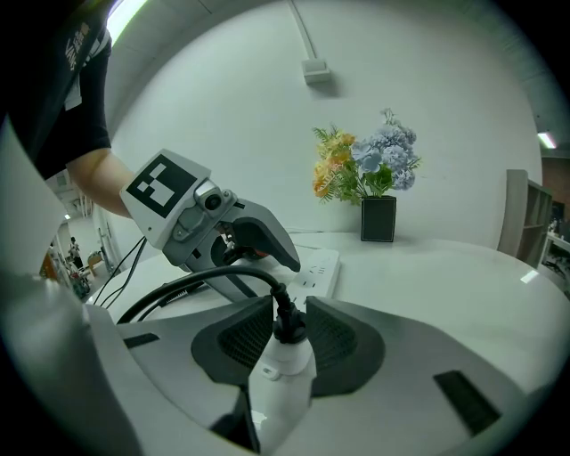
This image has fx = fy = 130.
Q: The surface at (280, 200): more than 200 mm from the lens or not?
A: yes
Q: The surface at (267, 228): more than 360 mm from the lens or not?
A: no
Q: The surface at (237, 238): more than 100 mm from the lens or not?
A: yes
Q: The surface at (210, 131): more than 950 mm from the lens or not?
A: no
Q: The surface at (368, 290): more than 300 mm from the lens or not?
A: no
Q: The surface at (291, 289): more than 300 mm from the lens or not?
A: no
